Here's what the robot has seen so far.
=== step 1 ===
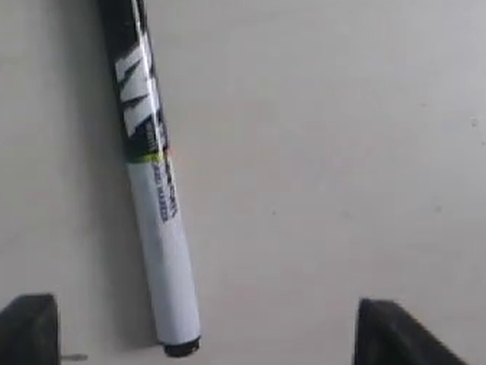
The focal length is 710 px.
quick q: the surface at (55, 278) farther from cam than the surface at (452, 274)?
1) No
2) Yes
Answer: 1
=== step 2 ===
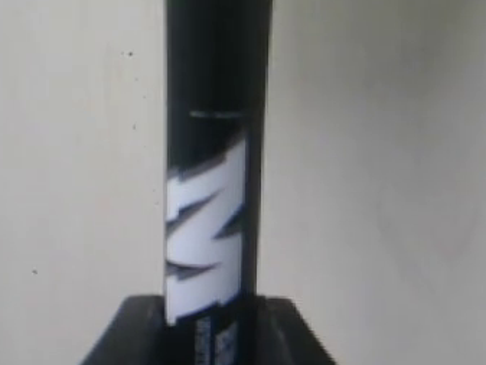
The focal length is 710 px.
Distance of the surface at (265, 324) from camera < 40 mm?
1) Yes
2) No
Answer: 2
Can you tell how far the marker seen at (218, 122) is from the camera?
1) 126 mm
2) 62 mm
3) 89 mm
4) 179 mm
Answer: 3
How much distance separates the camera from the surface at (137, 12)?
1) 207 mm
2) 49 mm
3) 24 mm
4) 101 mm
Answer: 1
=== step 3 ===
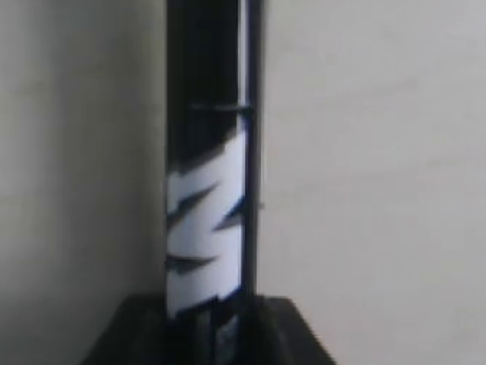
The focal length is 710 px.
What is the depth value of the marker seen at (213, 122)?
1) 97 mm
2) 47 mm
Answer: 1
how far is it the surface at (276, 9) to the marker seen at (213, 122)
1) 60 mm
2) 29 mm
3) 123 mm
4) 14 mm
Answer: 2
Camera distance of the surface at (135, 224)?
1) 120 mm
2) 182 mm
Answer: 1
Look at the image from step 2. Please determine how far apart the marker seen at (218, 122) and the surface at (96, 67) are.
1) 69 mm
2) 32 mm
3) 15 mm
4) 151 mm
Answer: 4
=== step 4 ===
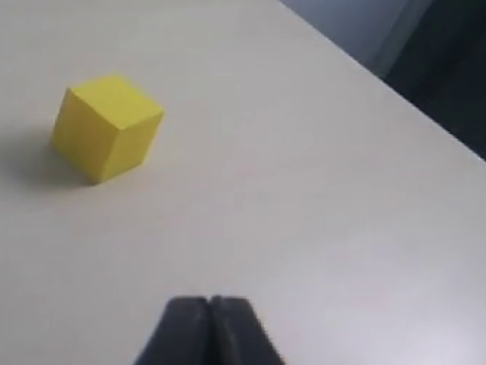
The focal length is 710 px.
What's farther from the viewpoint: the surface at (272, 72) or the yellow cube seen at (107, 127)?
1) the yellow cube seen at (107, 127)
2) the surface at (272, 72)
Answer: 2
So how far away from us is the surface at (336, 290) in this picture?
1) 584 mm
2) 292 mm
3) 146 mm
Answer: 1
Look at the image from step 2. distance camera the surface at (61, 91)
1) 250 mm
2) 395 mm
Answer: 1
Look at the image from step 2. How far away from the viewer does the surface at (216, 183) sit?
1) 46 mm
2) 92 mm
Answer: 2
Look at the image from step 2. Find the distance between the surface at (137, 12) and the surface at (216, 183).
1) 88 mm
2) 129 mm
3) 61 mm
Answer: 2
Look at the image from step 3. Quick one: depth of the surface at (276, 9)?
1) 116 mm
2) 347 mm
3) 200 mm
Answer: 1
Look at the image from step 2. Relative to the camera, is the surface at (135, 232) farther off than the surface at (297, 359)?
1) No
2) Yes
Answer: 2
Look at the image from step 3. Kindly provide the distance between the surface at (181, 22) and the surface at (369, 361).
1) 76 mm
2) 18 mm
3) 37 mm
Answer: 1
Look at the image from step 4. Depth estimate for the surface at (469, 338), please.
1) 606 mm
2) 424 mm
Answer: 1
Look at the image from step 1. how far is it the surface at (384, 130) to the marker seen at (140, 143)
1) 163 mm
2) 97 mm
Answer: 2
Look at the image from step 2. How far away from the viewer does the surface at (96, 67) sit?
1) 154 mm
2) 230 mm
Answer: 2
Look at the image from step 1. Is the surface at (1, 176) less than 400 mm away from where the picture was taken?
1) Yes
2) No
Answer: 1
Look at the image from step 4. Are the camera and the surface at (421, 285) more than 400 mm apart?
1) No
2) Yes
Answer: 2
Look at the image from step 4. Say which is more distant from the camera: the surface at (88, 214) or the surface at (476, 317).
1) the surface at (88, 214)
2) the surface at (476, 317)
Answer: 2
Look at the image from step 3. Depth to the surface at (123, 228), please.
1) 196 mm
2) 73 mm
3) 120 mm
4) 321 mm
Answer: 3
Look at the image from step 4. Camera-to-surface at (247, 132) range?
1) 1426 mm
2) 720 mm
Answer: 2
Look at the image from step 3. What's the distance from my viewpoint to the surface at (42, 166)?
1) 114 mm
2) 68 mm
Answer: 1
